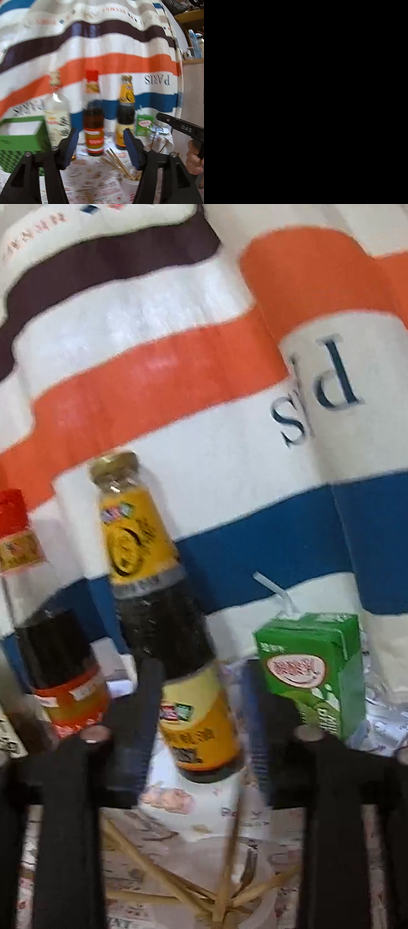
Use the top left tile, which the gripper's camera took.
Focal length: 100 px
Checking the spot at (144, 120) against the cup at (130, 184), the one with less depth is the cup at (130, 184).
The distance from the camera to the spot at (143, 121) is 32.4 centimeters.
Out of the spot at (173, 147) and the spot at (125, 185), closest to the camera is the spot at (125, 185).
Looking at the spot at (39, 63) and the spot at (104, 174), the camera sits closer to the spot at (39, 63).
